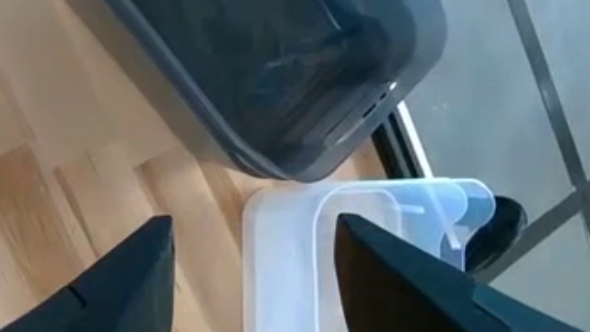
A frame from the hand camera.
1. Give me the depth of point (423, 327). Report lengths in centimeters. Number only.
7.6
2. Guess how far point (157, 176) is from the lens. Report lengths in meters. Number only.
0.366
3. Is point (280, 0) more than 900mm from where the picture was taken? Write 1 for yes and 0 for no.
0
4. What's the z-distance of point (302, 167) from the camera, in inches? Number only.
11.7
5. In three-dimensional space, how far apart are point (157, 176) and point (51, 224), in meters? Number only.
0.077
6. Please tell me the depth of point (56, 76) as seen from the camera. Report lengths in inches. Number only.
12.9
